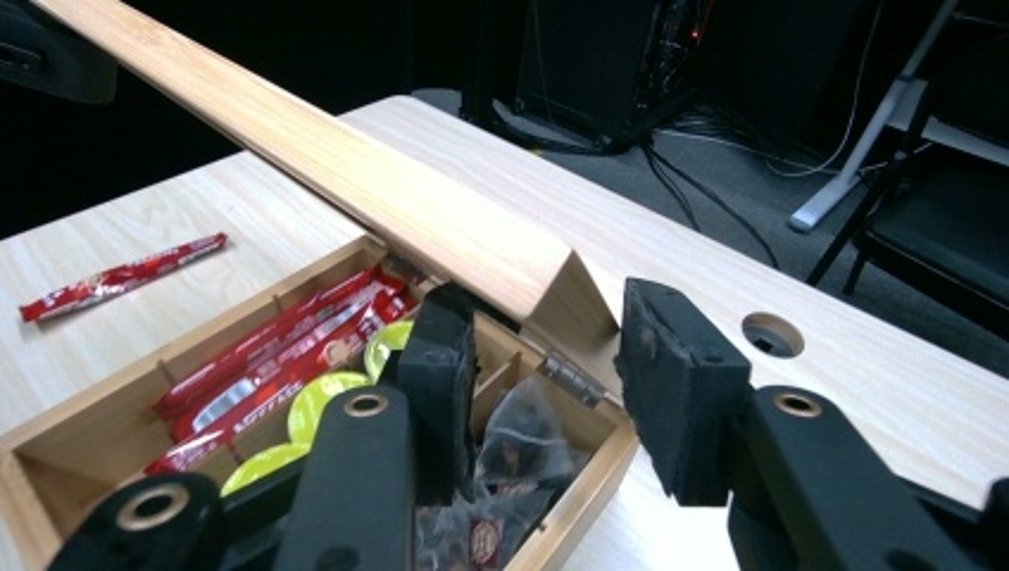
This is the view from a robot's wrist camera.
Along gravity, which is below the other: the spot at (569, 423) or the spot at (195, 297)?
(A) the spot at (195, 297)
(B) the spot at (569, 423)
A
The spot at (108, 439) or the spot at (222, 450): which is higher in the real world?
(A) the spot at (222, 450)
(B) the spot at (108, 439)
A
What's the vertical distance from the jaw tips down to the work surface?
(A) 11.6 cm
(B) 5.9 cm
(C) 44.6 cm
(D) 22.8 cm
D
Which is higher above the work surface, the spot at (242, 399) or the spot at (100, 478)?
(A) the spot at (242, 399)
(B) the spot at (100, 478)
A
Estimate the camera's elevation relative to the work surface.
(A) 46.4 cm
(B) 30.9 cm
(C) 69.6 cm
B
